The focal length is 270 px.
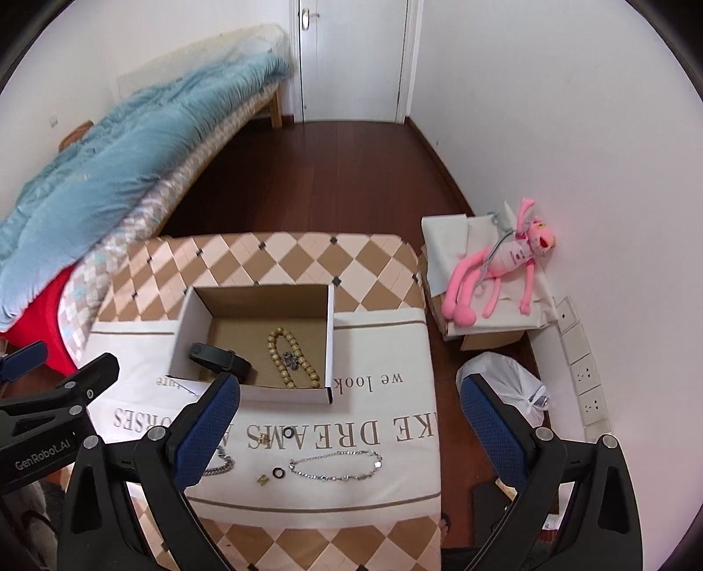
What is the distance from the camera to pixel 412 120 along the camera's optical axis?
1810mm

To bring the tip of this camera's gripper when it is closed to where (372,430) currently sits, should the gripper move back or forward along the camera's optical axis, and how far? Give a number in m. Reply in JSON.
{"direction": "forward", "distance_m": 0.151}

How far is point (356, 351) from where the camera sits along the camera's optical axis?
336 millimetres

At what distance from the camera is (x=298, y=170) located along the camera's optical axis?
1423 millimetres

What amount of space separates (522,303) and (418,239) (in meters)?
0.58

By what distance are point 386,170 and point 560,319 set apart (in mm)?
1243

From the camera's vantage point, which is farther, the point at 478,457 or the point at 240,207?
the point at 240,207

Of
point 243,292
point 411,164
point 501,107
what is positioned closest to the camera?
point 243,292

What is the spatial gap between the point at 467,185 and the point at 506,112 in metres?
0.46

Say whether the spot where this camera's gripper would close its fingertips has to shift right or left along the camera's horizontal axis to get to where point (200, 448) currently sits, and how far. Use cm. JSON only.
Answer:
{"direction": "left", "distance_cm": 4.9}

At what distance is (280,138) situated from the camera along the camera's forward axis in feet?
5.70

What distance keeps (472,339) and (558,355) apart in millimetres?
276

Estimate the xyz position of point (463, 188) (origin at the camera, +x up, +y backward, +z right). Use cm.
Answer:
(54.9, -118.5, 56.8)

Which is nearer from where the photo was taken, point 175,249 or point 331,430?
point 331,430

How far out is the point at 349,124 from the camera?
6.292 ft

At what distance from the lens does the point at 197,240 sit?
445 millimetres

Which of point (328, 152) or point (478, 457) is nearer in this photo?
point (478, 457)

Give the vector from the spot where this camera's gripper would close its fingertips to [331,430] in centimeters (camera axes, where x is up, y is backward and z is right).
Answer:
(-11.2, -15.0, -2.1)

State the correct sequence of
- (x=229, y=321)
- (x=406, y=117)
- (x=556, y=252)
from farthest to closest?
(x=406, y=117) > (x=556, y=252) > (x=229, y=321)

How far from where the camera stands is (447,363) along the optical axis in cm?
80.0

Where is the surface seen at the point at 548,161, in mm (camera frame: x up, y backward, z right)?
(403, -557, 588)

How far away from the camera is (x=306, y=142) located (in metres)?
1.67

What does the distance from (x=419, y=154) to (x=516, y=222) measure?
45.67 inches

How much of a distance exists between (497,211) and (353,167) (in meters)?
0.89

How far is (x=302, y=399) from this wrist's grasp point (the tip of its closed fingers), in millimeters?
173

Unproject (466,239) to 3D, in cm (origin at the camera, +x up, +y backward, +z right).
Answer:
(19.2, -80.9, 38.3)

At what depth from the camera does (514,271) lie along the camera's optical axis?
0.72 metres
